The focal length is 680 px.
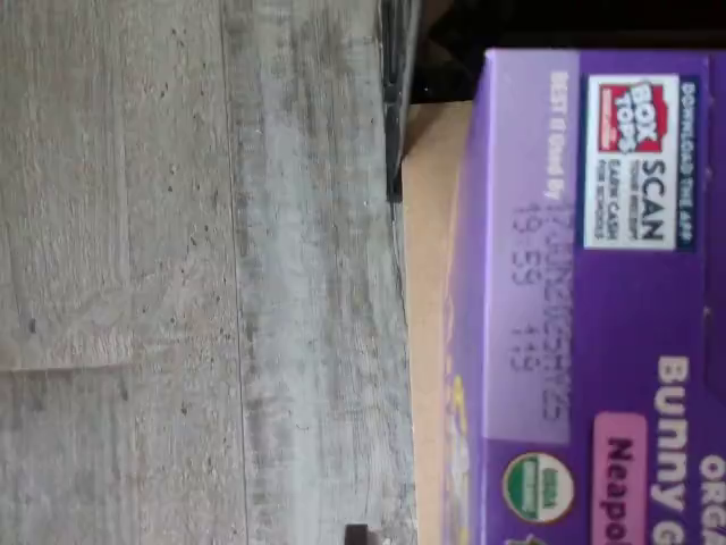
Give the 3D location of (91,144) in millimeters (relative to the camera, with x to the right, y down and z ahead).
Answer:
(-153, -76, 373)

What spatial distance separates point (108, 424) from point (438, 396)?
0.614 feet

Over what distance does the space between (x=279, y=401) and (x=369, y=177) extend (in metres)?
0.13

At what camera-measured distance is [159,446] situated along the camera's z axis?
367mm

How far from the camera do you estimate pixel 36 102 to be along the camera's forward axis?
374mm

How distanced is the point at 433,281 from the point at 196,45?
19.5 centimetres

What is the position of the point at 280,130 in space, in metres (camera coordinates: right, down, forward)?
(-0.050, -0.085, 0.375)

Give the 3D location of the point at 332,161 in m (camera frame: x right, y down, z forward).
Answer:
(-0.022, -0.067, 0.375)

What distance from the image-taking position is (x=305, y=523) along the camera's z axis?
1.203 ft

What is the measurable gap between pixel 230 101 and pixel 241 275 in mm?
95

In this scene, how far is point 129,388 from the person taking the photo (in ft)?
1.21

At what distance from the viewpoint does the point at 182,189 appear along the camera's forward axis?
373 mm

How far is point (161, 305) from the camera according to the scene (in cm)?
37.0

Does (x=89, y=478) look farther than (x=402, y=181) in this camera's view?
Yes

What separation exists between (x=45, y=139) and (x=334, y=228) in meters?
0.16

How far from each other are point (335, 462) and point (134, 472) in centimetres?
10.7

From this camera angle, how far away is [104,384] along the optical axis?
1.209 ft

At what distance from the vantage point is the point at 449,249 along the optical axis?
0.28m

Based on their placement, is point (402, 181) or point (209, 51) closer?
point (402, 181)

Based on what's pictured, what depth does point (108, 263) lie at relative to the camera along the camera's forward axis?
371 mm

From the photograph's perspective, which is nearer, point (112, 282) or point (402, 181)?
point (402, 181)
